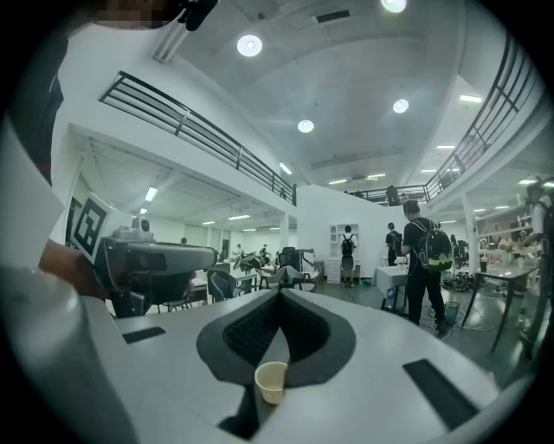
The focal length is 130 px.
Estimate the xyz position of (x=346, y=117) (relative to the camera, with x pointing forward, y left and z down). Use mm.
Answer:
(4147, -2748, -4379)

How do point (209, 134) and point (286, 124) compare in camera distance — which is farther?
point (286, 124)

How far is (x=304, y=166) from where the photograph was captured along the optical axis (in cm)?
750.4

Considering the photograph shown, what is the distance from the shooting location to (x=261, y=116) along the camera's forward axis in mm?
4198

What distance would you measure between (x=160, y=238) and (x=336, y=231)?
24.037 ft

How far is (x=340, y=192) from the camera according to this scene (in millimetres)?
4670

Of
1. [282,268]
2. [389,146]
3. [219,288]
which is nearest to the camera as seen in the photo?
[219,288]

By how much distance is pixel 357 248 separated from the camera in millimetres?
4057

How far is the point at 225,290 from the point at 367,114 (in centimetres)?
717.6

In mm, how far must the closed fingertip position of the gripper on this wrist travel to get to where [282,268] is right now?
2368

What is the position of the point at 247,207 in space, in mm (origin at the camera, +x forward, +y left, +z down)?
(4870, 1245, -621)

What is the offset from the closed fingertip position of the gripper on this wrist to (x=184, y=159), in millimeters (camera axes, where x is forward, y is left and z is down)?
(1697, 1606, -1140)

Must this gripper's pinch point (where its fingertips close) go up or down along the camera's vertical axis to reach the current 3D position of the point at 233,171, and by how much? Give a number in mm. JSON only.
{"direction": "up", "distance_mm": 1223}

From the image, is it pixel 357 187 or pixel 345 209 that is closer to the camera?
pixel 345 209

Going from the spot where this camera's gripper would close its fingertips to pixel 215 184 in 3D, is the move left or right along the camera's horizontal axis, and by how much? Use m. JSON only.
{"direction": "left", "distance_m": 1.365}

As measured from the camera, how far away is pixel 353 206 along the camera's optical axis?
4361mm

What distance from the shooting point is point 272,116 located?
4.215 m

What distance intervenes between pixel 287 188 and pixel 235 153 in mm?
2835

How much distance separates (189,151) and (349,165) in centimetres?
833.5

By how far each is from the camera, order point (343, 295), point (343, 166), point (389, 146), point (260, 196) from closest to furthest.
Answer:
point (343, 295), point (260, 196), point (389, 146), point (343, 166)

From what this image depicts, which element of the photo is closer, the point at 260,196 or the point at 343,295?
the point at 343,295

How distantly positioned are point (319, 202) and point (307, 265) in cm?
256.7

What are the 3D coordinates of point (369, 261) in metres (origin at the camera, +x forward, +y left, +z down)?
(3.803, -2.996, 1.254)

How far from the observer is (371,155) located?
5.986 meters

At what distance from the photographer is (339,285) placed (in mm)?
3531

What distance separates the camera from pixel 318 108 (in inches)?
155.92

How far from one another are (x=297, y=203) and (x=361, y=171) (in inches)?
226.46
